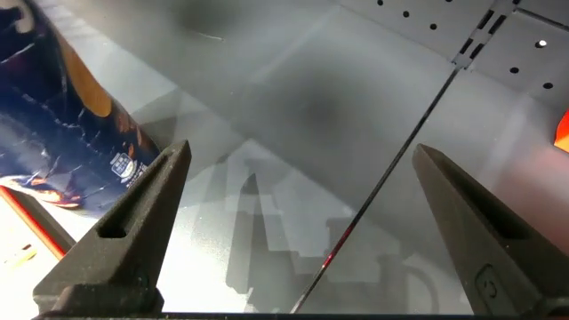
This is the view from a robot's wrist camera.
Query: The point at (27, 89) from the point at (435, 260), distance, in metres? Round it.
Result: 0.22 m.
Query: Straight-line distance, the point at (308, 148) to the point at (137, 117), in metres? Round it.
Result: 0.14 m.
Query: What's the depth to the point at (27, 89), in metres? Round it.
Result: 0.10 m.
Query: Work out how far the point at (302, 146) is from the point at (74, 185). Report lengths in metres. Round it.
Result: 0.14 m.
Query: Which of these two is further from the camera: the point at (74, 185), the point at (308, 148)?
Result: The point at (308, 148).
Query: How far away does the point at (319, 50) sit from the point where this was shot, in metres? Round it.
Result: 0.26 m.
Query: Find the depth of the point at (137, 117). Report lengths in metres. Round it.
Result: 0.23 m.
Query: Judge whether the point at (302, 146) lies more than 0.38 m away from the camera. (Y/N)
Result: N.
